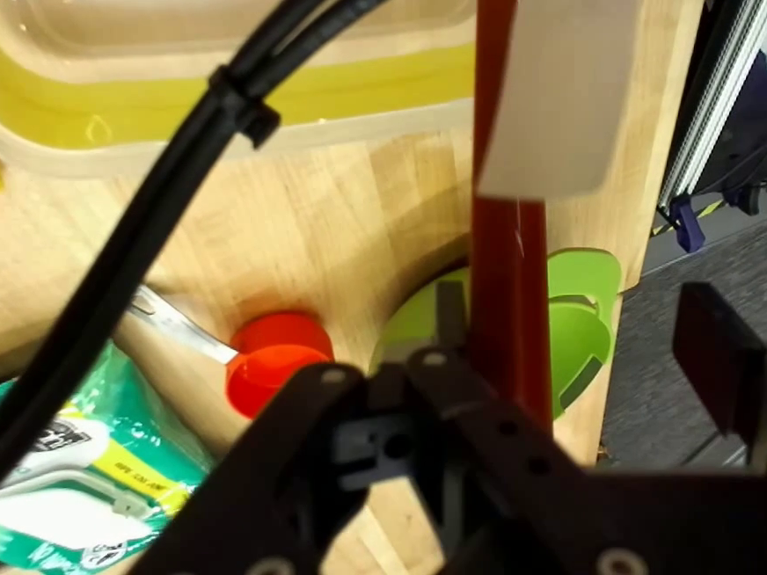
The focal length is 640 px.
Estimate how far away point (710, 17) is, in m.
0.718
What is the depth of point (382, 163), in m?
0.384
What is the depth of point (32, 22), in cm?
25.8
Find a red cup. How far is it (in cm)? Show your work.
Location: (280, 343)
Edges: (225, 389), (316, 323)
Apparent size = √((316 - 225)² + (389 - 323)²) = 112 px
True size ≈ 7.2 cm
Depth = focal length × true size / apparent size = 640 × 7.2 / 112 = 41.1 cm
